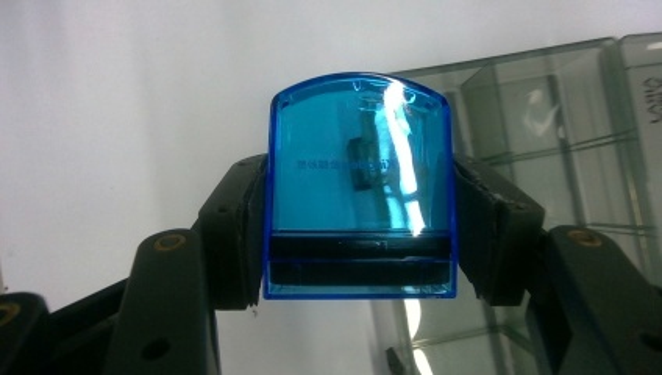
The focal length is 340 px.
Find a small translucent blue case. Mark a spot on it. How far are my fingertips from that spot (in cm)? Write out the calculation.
Where the fingertips would meet: at (357, 207), depth ≈ 11.2 cm
Small translucent blue case: at (361, 238), depth ≈ 8.8 cm
Ahead = object depth − fingertip depth = 8.8 − 11.2 = -2.4 cm
Right of the fingertips ≈ -0.1 cm
Down from the fingertips ≈ 0.7 cm
Distance = √(ahead² + right² + down²) = √((-2.4)² + (-0.1)² + 0.7²) = 2.5 cm
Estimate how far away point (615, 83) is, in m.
0.182
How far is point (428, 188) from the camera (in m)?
0.089
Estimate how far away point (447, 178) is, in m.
0.090
